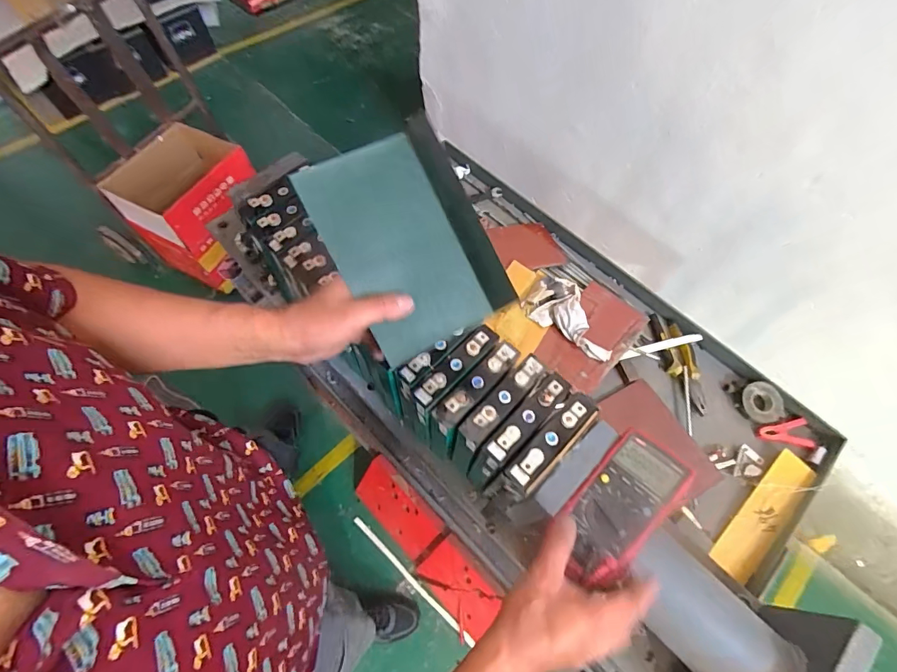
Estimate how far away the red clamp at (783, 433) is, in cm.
82.9
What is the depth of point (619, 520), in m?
0.464
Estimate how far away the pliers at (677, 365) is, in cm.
86.9
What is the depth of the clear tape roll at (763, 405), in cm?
84.4
